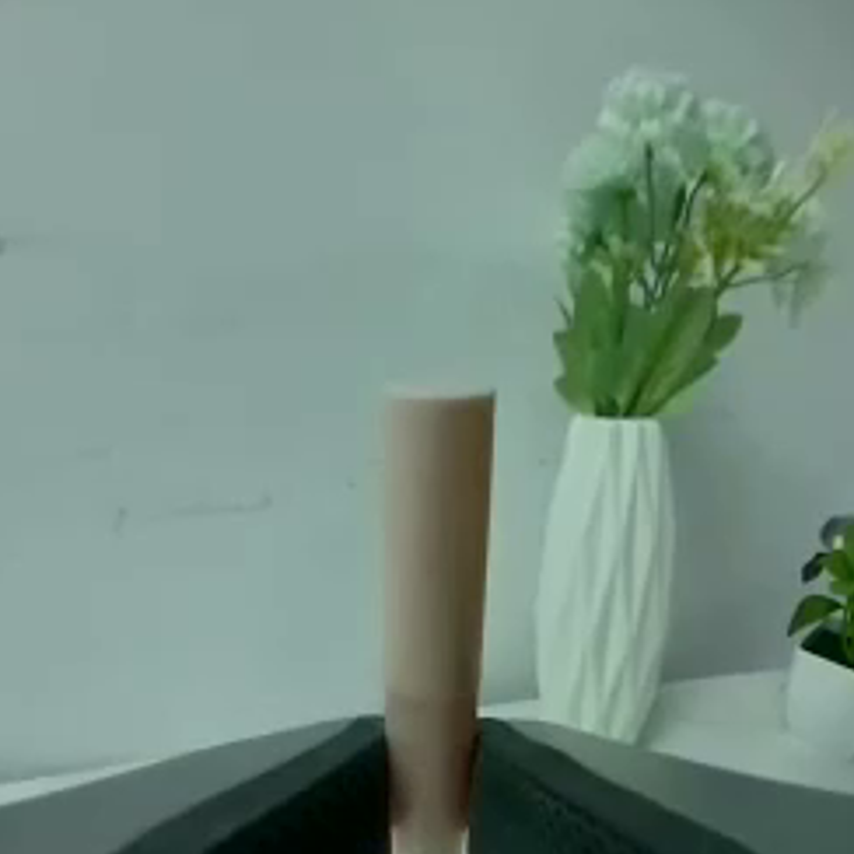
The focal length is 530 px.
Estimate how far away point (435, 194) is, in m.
0.292
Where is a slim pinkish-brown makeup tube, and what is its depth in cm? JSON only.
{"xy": [439, 621], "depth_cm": 8.7}
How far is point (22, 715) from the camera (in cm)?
26.7
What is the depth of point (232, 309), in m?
0.269
